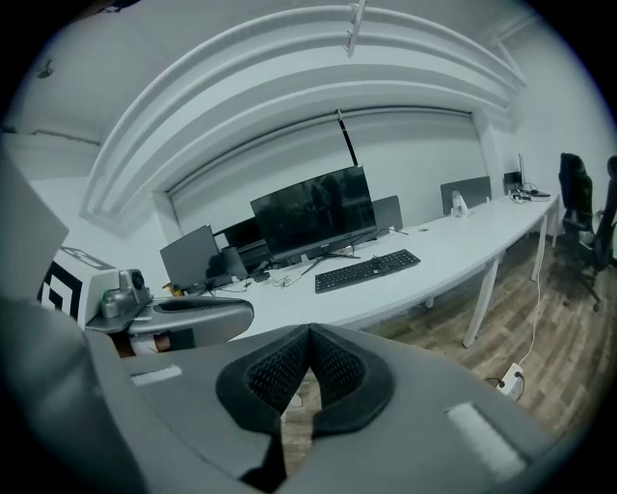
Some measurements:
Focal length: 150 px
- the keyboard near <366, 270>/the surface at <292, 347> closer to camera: The surface at <292, 347>
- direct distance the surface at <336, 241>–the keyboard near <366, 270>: 10.8 in
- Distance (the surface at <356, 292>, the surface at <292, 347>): 18.8 in
